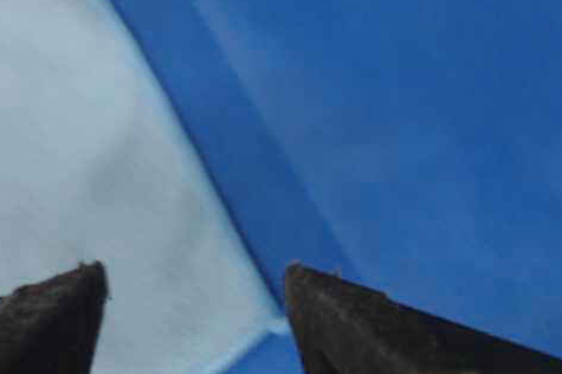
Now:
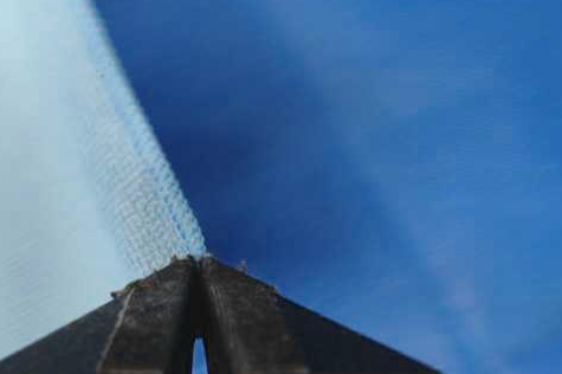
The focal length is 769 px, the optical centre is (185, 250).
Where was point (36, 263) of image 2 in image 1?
hidden
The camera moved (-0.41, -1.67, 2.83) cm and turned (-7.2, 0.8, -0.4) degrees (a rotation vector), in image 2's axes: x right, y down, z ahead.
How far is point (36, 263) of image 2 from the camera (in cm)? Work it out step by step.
In image 1: hidden, so can't triangulate
Estimated depth ≈ 20.4 cm
